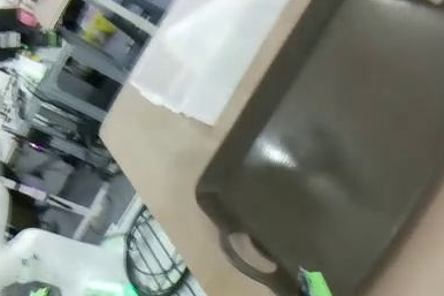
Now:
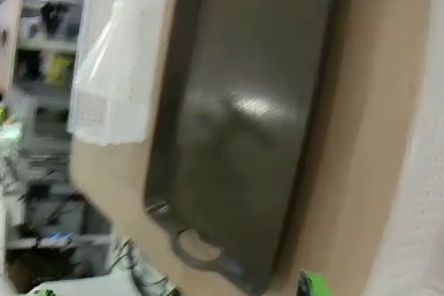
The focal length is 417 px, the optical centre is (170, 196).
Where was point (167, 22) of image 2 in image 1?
[284, 22]
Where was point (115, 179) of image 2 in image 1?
[159, 153]
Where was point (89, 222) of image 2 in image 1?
[71, 189]
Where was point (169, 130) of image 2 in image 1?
[253, 126]
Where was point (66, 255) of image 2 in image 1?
[38, 209]
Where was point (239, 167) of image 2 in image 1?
[328, 190]
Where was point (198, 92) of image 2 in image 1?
[302, 101]
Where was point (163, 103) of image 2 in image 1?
[258, 97]
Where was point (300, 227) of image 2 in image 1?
[379, 270]
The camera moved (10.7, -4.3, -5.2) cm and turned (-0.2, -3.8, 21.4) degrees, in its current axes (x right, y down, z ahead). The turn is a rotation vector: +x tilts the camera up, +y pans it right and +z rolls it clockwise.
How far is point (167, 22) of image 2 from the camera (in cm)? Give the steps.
Match in image 1: (284, 22)
Lens distortion: too large to triangulate
Depth ≈ 62.2 cm
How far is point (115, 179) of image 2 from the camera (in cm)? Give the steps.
Match in image 1: (159, 153)
Lens distortion: small
Corrected for the turn = (159, 153) rotated by (0.2, 3.8, -21.4) degrees = (171, 153)
Shift in x = 171 - 115 = 56 px
Pixels from centre = 171 - 170 = 1 px
Depth = (focal length × move right - pixels from centre × move ahead) / shift = (417 × 10.7 - 1 × (-5.2)) / 56 = (4461.9 - (-5.2)) / 56 = 4467.1 / 56 = 79.8 cm
